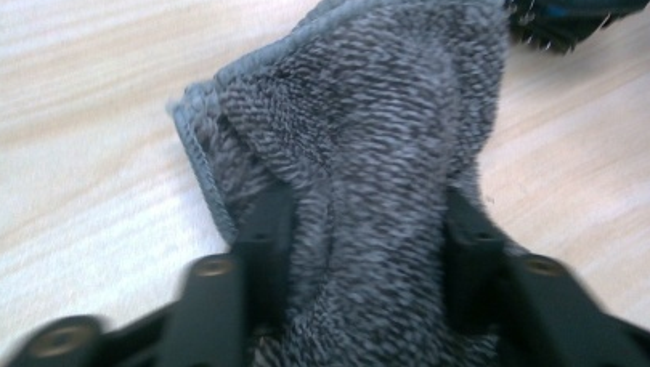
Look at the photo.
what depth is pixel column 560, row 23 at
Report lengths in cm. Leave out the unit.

12.8

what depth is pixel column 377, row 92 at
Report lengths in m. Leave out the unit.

0.088

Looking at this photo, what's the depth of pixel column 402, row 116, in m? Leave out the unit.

0.086

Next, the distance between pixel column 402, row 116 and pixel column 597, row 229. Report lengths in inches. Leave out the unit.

3.8

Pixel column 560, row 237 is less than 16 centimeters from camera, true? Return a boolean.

true

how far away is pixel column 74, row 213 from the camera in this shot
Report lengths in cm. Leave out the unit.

11.1

